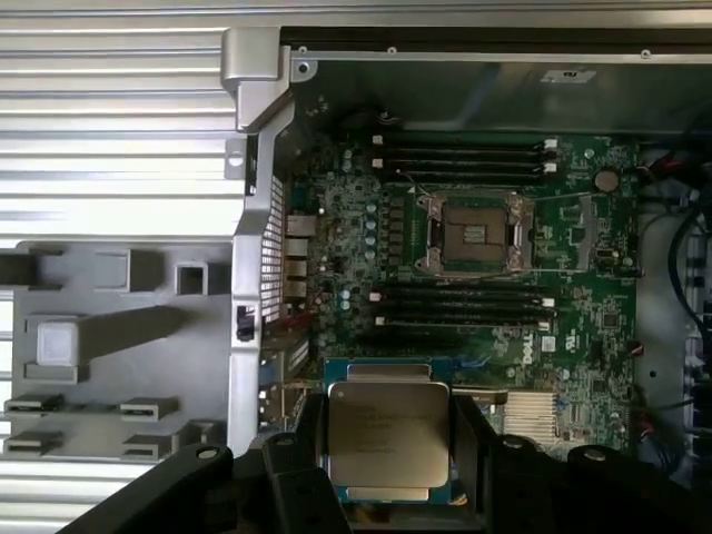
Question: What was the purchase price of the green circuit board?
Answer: The photo cannot show that.

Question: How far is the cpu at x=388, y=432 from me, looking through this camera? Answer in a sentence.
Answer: The cpu at x=388, y=432 sits about 0.139 m away.

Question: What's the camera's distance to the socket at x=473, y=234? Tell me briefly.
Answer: 0.387 m or so.

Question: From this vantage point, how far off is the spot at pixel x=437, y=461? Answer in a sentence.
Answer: The camera is 0.138 m from the spot at pixel x=437, y=461.

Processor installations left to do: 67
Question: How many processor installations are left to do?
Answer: There are 67 processor installations left to do.

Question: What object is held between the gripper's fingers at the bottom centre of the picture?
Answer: A computer processor

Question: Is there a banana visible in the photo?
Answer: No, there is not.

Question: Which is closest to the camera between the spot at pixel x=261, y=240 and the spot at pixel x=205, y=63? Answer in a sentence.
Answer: The spot at pixel x=261, y=240 is closest.

